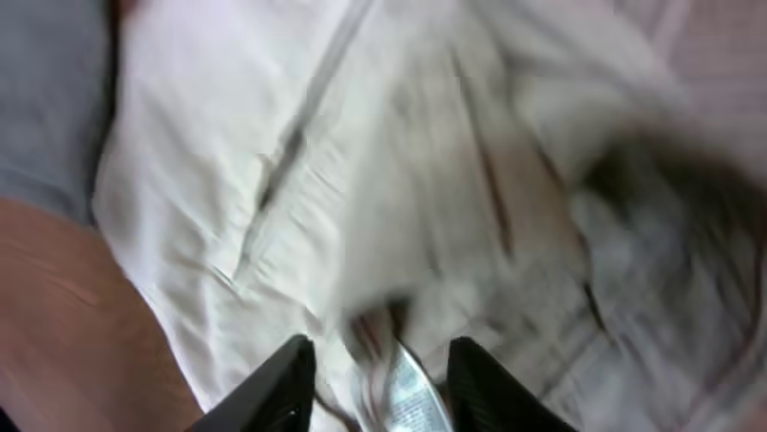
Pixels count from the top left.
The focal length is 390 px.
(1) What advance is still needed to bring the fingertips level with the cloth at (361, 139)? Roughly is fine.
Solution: ~12 centimetres.
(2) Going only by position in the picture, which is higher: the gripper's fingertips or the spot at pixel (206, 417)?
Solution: The gripper's fingertips.
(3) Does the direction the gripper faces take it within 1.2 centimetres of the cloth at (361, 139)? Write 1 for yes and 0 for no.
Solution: 0
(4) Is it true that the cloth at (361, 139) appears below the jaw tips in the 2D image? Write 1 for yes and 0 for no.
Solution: 0.
